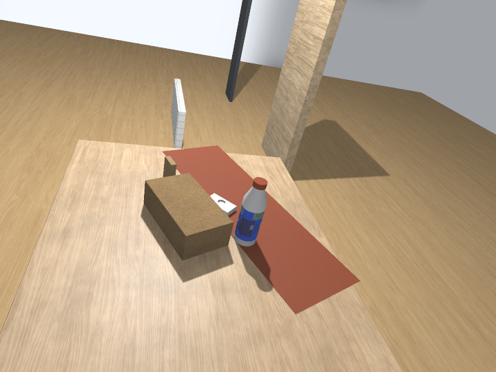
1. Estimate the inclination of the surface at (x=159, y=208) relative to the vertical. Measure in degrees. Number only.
0
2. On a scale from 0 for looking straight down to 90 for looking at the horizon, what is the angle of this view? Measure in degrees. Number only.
58
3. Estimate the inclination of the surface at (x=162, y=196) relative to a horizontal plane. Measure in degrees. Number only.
1
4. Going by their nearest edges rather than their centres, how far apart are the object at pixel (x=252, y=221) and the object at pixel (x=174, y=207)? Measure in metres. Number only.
0.023
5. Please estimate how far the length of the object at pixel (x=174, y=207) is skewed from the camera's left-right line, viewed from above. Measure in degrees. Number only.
54
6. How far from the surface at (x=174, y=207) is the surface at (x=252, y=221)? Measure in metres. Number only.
0.170
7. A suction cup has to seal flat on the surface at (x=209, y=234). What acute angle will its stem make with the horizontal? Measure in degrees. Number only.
0
